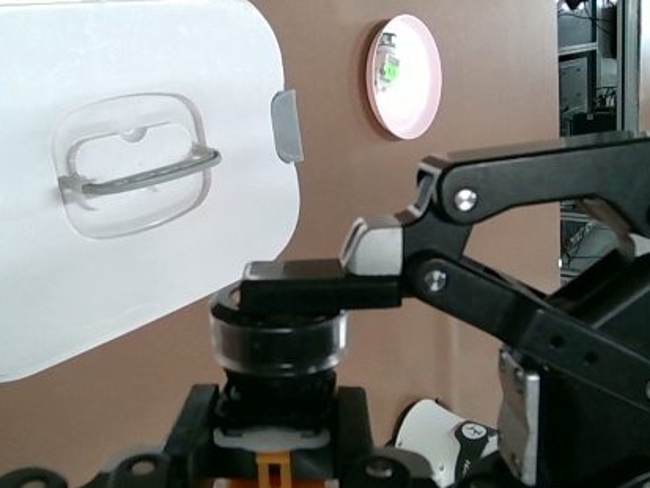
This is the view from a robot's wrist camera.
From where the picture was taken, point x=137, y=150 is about 44 centimetres away.
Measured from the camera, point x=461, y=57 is 106 centimetres away.
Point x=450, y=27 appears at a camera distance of 103 centimetres.
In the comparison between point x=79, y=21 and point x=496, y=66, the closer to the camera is point x=79, y=21.
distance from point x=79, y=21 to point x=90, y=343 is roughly 22 centimetres
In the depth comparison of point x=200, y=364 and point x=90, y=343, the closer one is point x=90, y=343.
